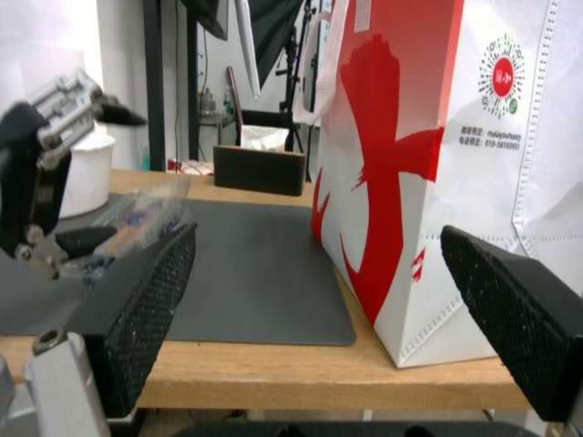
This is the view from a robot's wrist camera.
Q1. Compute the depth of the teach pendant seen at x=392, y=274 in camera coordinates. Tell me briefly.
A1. This image doesn't seem to have a teach pendant in it.

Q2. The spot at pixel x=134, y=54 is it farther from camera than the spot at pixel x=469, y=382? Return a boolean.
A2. True

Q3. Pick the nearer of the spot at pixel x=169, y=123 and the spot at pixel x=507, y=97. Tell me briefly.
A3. Closer: the spot at pixel x=507, y=97

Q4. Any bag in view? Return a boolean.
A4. True

